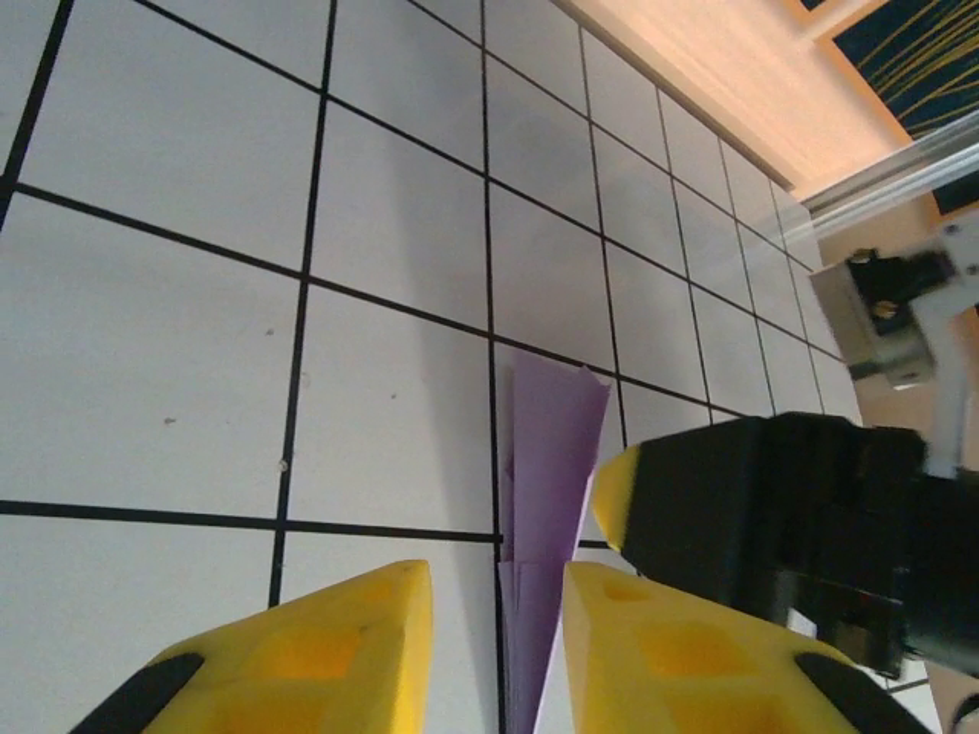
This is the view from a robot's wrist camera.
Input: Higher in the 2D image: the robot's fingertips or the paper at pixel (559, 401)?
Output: The paper at pixel (559, 401).
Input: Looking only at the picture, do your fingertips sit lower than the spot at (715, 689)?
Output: Nope.
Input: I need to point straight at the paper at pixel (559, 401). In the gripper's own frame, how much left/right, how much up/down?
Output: 3.6 centimeters to the right, 8.8 centimeters down.
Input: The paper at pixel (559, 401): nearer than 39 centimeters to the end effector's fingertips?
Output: Yep.
